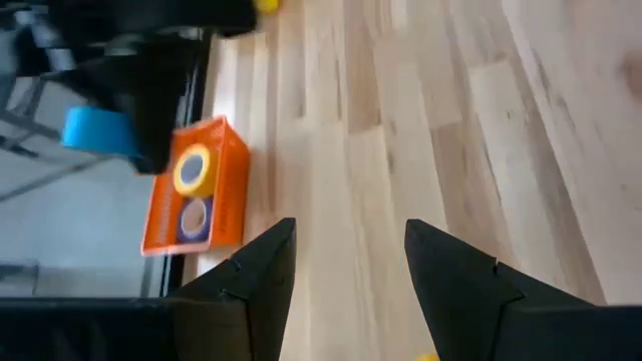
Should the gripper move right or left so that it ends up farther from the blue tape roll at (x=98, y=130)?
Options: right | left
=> right
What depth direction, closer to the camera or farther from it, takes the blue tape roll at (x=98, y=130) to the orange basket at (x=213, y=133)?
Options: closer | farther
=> farther
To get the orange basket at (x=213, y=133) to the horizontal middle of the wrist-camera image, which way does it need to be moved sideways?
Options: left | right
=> right
